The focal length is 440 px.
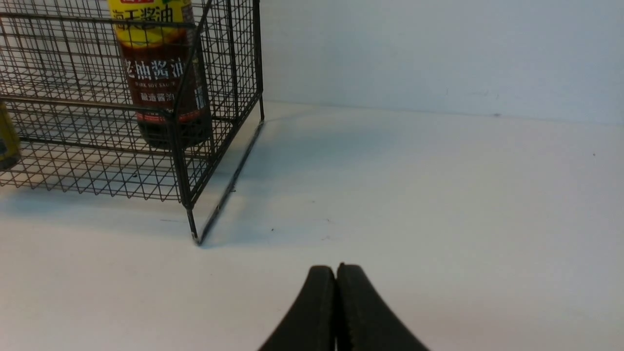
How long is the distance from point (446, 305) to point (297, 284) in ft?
0.365

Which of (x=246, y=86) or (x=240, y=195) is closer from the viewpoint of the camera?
(x=240, y=195)

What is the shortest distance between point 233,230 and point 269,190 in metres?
0.066

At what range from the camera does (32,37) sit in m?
0.560

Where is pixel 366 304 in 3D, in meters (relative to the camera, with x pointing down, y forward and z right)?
(0.025, 0.092, 0.009)

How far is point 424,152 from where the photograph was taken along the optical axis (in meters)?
0.502

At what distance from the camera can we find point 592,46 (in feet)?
1.664

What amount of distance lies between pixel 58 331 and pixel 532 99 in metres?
0.550

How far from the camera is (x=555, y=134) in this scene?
0.544m

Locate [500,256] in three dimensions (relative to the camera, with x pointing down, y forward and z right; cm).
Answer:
(6.1, 36.8, 14.9)

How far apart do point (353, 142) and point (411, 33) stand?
0.487 ft

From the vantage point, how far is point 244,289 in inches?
13.01

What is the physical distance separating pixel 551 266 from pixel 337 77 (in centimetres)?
34.0

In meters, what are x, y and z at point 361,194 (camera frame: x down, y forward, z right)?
(0.011, 0.433, 0.040)

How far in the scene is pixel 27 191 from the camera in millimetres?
418

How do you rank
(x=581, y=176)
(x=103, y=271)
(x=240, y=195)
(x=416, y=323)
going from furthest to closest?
(x=581, y=176), (x=240, y=195), (x=103, y=271), (x=416, y=323)

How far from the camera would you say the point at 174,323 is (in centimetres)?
30.4

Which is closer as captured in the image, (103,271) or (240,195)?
(103,271)

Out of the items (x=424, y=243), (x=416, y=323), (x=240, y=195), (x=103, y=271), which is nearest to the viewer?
(x=416, y=323)

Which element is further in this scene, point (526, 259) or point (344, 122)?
point (344, 122)

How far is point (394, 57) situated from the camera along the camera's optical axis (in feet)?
1.803

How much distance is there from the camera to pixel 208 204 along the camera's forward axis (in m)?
0.411

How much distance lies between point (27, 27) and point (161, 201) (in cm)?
34.7
